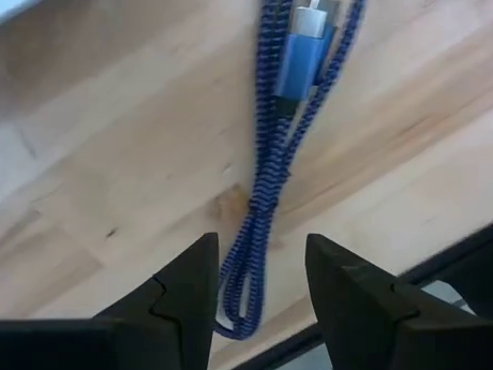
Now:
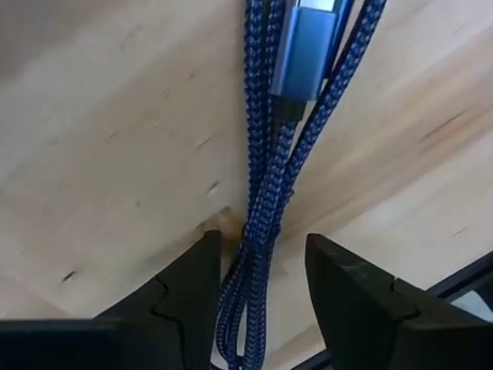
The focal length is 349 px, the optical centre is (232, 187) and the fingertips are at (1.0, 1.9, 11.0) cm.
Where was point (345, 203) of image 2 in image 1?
[332, 187]
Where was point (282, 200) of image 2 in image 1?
[279, 182]
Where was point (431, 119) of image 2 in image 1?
[401, 122]
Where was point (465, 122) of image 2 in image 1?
[427, 126]
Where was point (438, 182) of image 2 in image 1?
[408, 175]
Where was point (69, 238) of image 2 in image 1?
[114, 201]
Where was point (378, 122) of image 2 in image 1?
[358, 122]
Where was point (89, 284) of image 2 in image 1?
[125, 242]
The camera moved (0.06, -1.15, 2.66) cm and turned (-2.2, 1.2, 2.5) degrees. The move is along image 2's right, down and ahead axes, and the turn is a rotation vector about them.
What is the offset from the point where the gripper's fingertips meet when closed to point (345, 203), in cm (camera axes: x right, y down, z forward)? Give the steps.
Same point in image 1: (332, 187)
Lens distortion: small
Corrected for the turn = (332, 187) rotated by (2.2, -1.2, -2.5) degrees = (324, 169)
Parallax in y = 169 - 203 = -34 px
Pixels from centre = 169 - 187 = -18 px
Depth = (focal length * move down - pixels from centre * move ahead) / parallax = (349 * (-1.15) - (-18) * 2.66) / (-34) = (-401.35 - (-47.88)) / (-34) = -353.47 / (-34) = 10.4 cm
Right of the camera = (x - centre x) * depth / focal length = (345 - 232) * 10.4 / 349 = 3.4 cm
Down from the camera = (y - centre y) * depth / focal length = (203 - 187) * 10.4 / 349 = 0.5 cm
From the fingertips = (right, down, depth) - fingertips = (3.4, 0.5, 10.4) - (1.0, 1.9, 11.0) = (2.4, -1.4, -0.6) cm
Between the fingers? maybe
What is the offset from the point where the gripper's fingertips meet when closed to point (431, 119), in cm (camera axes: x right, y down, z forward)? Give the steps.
Same point in image 1: (401, 122)
Lens distortion: small
Corrected for the turn = (401, 122) rotated by (2.2, -1.2, -2.5) degrees = (390, 102)
Parallax in x = 390 - 431 = -41 px
Pixels from centre = 390 - 232 = 158 px
Depth = (focal length * move right - pixels from centre * move ahead) / parallax = (349 * 0.06 - 158 * 2.66) / (-41) = (20.94 - 420.28) / (-41) = -399.34 / (-41) = 9.7 cm
Right of the camera = (x - centre x) * depth / focal length = (431 - 232) * 9.7 / 349 = 5.5 cm
Down from the camera = (y - centre y) * depth / focal length = (119 - 187) * 9.7 / 349 = -1.9 cm
From the fingertips = (right, down, depth) - fingertips = (5.5, -1.9, 9.7) - (1.0, 1.9, 11.0) = (4.5, -3.8, -1.3) cm
Between the fingers? no
